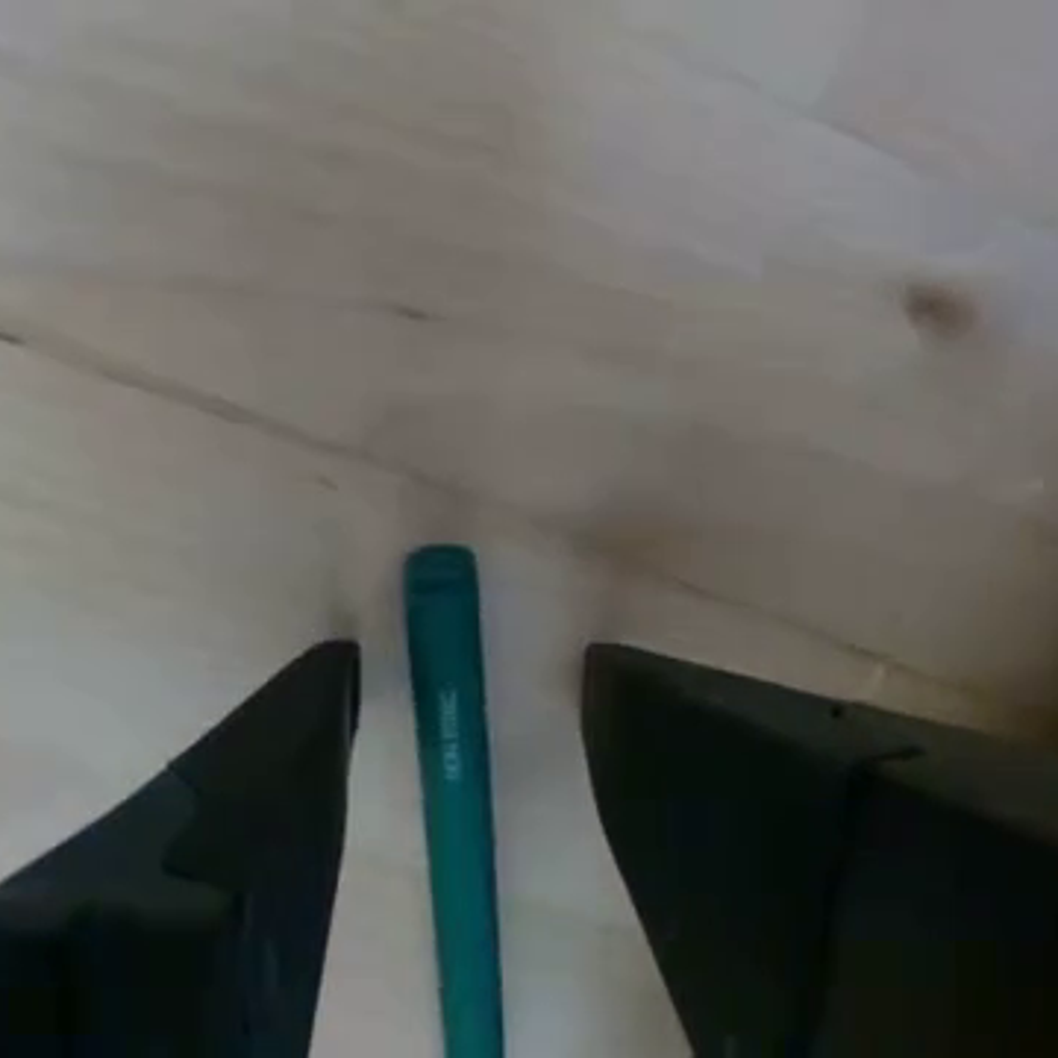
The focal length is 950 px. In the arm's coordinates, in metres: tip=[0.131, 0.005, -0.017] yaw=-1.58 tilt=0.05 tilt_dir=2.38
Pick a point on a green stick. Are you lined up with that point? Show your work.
Green stick: at (448, 794)
Where the gripper would land: (482, 686)
Error right in the image: about -0.003 m
Error up in the image: about -0.012 m
Image right, in the arm's axes = (cos(yaw), sin(yaw)) = (cos(-1.58), sin(-1.58)) = (-0.009, -1.000)
Image up, in the arm's axes = (-sin(yaw), cos(yaw)) = (1.000, -0.009)
Move = error right * image right + error up * image up = -0.003 * (-0.009, -1.000) + (-0.012) * (1.000, -0.009) = (-0.012, 0.003) m
New position = tip + move = (0.131, 0.005) + (-0.012, 0.003) = (0.119, 0.008) m
Length of the move = sqrt((-0.012)^2 + 0.003^2) = 0.012 m
Lined up (within 0.02 m)? 0.012 < 0.02, so yes
